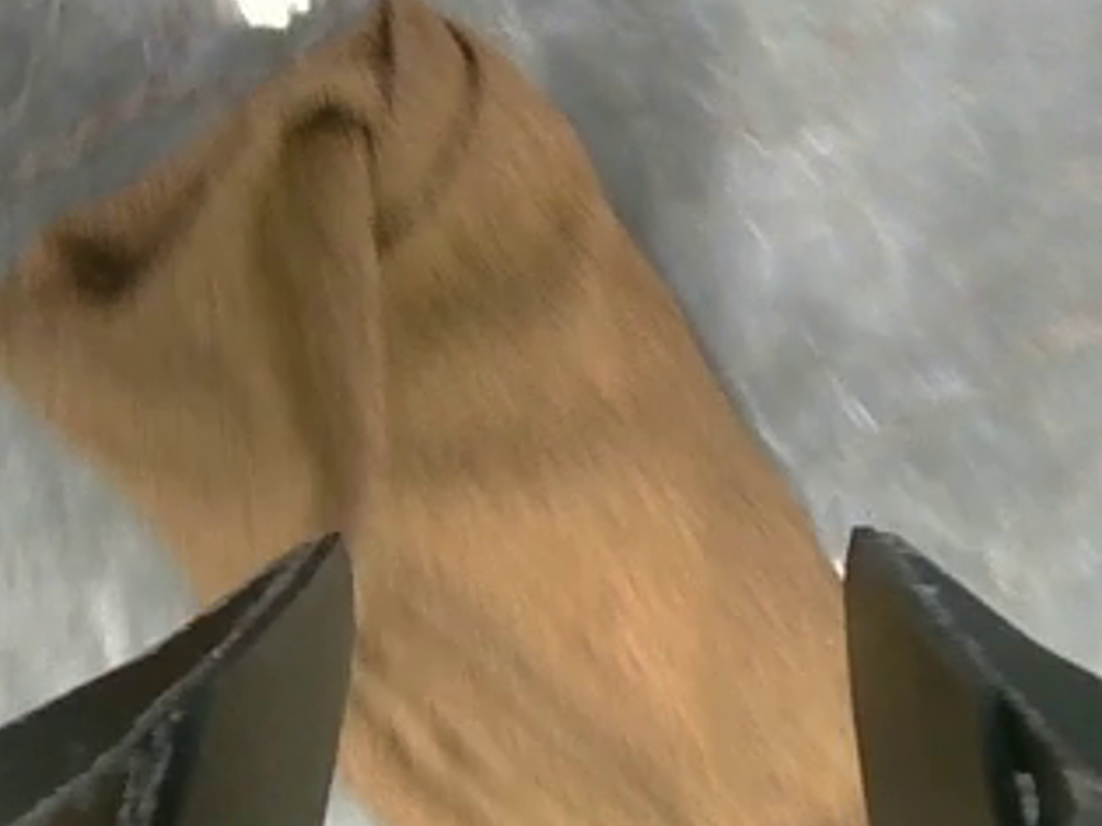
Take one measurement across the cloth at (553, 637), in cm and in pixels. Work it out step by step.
Physical size ~ 8.5 cm
Opposite edges: (364, 801), (769, 451)
Apparent size = sqrt((769 - 364)**2 + (801 - 451)**2) = 535 px
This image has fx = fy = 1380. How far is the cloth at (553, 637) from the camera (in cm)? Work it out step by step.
Depth = focal length * physical size / apparent size = 1380 * 8.5 / 535 = 21.9 cm
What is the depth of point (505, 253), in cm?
19.0
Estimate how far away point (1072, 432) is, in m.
0.276
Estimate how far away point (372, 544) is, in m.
0.190
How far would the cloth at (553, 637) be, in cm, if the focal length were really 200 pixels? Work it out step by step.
Depth = focal length * physical size / apparent size = 200 * 8.5 / 535 = 3.2 cm
